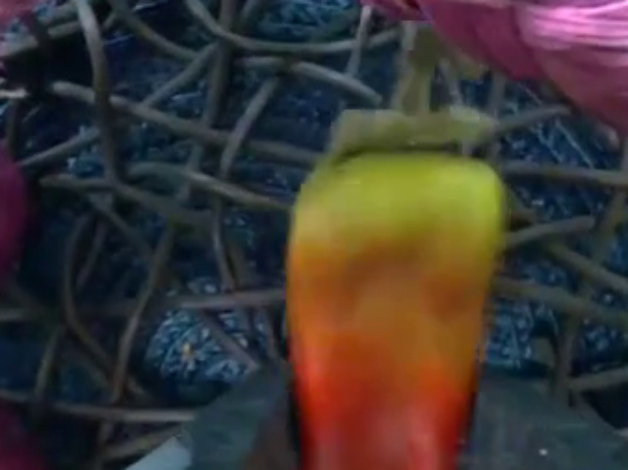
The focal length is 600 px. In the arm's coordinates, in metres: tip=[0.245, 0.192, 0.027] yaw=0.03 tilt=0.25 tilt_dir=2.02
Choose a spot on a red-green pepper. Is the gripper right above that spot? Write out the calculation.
Red-green pepper: pixel (387, 344)
Going straight down, the gripper lands at: (390, 390)
Gap right in the picture ≈ -0.001 m
Gap up in the picture ≈ 0.012 m
Picture right, in the arm's axes = (cos(yaw), sin(yaw)) = (cos(0.03), sin(0.03)) = (1.000, 0.030)
Picture up, in the arm's axes = (-sin(yaw), cos(yaw)) = (-0.030, 1.000)
Move = gap right · picture right + gap up · picture up = -0.001 · (1.000, 0.030) + 0.012 · (-0.030, 1.000) = (-0.001, 0.012) m
New position = tip + move = (0.245, 0.192) + (-0.001, 0.012) = (0.244, 0.204) m
Distance to move = √((-0.001)² + 0.012²) = 0.012 m
Lined up (within 0.02 m)? 0.012 < 0.02, so yes
